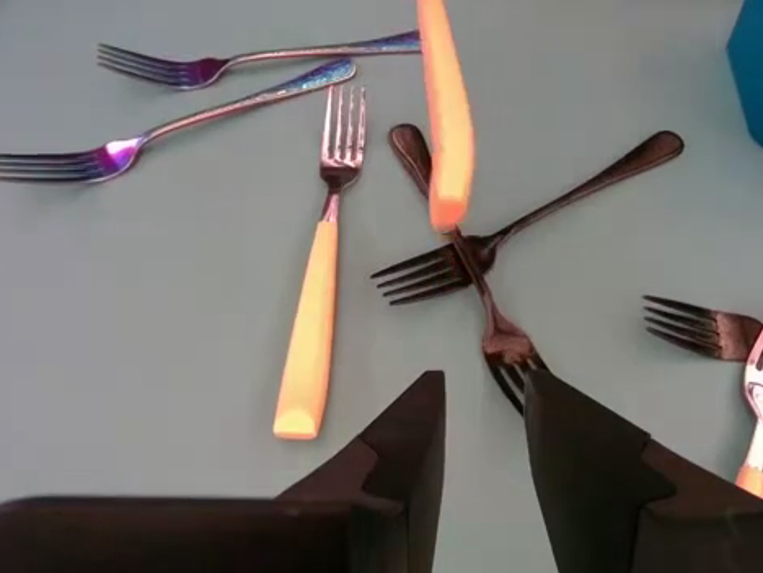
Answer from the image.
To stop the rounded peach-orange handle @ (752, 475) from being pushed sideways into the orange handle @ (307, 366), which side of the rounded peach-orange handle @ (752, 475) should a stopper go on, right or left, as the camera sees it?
Left.
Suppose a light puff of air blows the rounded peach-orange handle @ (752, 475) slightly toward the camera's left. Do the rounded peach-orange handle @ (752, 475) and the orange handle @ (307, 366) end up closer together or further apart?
Closer together.
